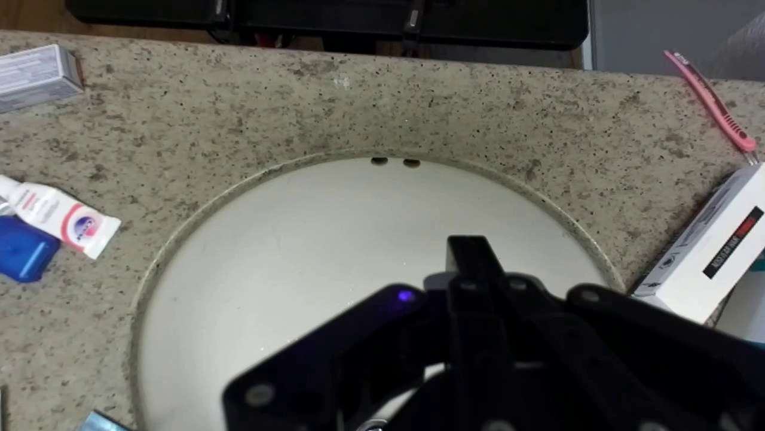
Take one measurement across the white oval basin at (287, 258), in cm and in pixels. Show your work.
Actual size ≈ 37.4 cm
Edge pixels: (131, 339), (541, 195)
Size in the image = √((541 - 131)² + (339 - 195)²) = 435 px
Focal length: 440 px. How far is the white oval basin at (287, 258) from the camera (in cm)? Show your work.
Distance = focal length × actual size / size in the image = 440 × 37.4 / 435 = 37.8 cm
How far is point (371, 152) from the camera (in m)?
0.397
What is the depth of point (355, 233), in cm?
38.7
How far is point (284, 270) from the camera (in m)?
0.379
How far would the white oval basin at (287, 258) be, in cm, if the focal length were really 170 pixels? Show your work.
Distance = focal length × actual size / size in the image = 170 × 37.4 / 435 = 14.6 cm
